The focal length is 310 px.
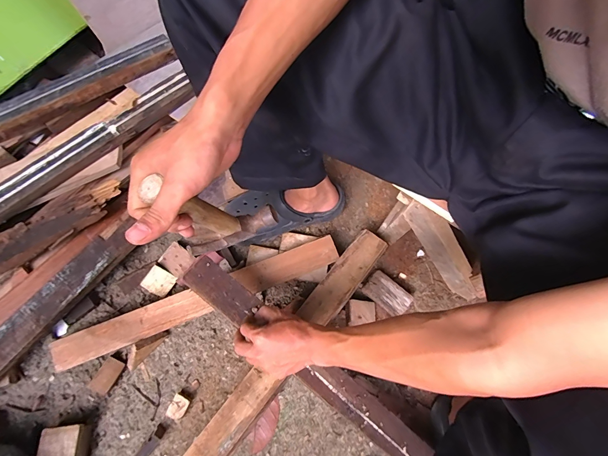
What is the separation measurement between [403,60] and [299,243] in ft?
1.40

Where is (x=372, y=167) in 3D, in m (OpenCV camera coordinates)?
(0.103, -0.091, 0.475)

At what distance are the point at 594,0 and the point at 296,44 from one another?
21.5 cm

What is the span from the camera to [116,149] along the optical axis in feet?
2.16

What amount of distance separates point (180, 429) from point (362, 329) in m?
0.44

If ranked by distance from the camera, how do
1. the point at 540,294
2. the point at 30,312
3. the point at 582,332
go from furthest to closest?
the point at 30,312
the point at 540,294
the point at 582,332

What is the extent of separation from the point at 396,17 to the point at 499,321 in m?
0.31

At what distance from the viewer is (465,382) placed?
0.850ft

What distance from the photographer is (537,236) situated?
0.32m

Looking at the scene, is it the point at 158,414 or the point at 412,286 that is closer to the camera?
the point at 158,414

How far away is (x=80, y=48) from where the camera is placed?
0.80 metres

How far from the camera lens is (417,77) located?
1.217ft

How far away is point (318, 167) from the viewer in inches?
22.62

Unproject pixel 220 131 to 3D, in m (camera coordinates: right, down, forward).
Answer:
(-0.070, -0.080, 0.264)

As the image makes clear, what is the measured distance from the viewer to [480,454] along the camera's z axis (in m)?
0.37

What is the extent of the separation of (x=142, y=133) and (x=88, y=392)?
0.54m

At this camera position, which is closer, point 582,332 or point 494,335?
point 582,332

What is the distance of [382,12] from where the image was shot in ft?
1.08

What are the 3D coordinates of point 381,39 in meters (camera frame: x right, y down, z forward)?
(0.083, -0.202, 0.338)

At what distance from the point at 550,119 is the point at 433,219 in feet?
0.91

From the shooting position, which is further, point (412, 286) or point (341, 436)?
point (412, 286)

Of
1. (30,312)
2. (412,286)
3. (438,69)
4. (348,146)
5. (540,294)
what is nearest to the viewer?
(540,294)

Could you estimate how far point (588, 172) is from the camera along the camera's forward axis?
29.0 cm
